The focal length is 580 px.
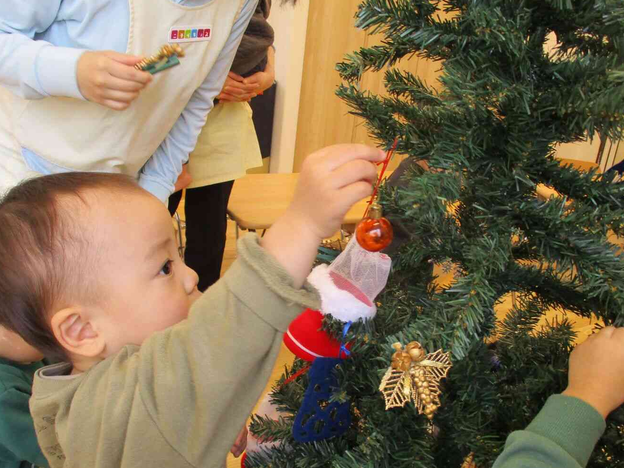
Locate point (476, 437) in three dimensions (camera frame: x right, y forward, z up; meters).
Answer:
(0.19, 0.65, -0.23)

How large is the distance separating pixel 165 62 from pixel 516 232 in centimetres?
61

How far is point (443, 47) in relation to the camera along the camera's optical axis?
610 mm

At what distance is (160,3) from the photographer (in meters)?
1.03

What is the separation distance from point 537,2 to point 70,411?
2.12ft

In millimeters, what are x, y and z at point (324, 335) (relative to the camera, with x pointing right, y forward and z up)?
(15, 711, -125)

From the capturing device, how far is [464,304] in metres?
0.54

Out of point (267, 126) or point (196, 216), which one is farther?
point (267, 126)

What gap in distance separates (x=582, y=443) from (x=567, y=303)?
0.18 m

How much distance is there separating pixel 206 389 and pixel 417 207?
26 centimetres

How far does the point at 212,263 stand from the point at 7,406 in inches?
39.3

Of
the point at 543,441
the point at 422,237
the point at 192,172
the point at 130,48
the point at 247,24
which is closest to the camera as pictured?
the point at 543,441

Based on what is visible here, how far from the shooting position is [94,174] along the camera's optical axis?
2.59ft

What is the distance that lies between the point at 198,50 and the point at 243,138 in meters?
0.67

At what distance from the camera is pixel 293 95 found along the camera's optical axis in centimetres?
382

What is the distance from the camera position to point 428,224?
0.64 meters

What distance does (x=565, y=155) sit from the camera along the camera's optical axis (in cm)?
355

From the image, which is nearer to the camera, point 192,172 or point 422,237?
point 422,237

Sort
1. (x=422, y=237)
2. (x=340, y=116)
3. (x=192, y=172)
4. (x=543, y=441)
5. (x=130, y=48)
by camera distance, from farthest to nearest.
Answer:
1. (x=340, y=116)
2. (x=192, y=172)
3. (x=130, y=48)
4. (x=422, y=237)
5. (x=543, y=441)

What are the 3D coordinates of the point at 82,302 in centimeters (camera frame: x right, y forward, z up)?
(-28, 70, -8)

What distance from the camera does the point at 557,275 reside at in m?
0.68

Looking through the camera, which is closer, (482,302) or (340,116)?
(482,302)

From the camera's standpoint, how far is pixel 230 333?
529 mm
